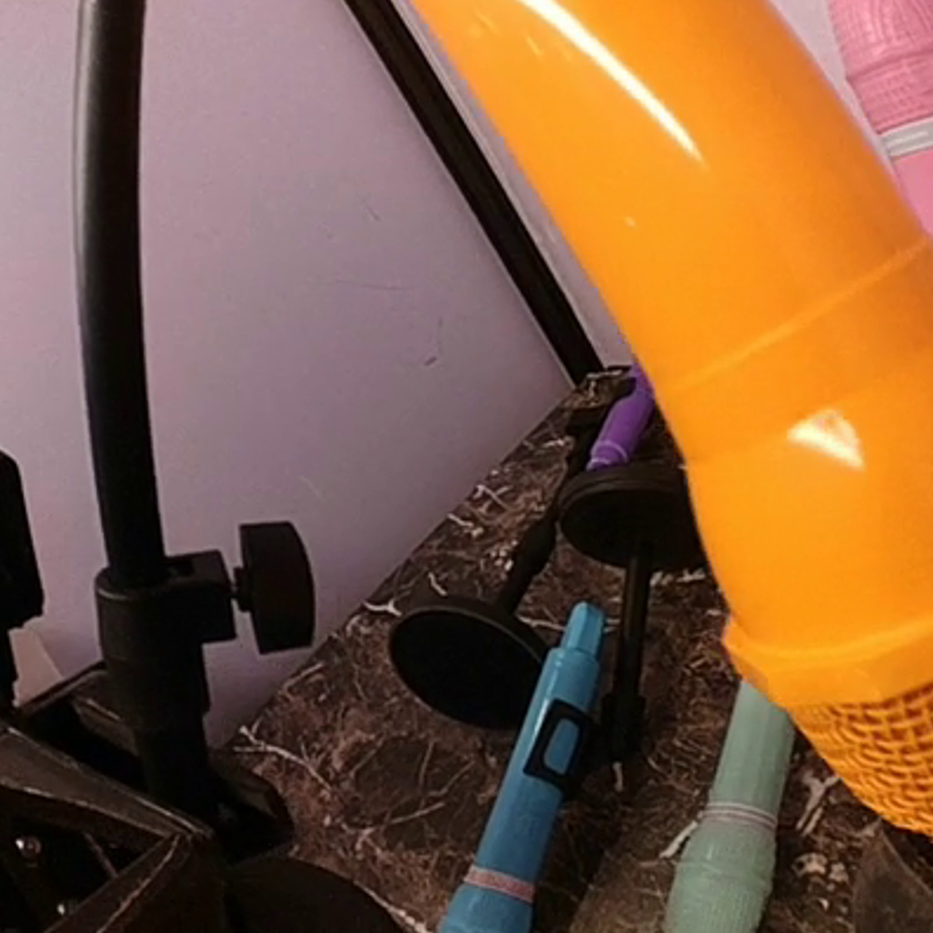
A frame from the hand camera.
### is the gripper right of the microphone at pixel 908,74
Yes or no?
No.

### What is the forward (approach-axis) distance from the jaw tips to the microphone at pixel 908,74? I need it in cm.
19.7 cm.

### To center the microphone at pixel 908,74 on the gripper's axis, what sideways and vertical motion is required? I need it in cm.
12.0 cm to the right, then 11.0 cm up.

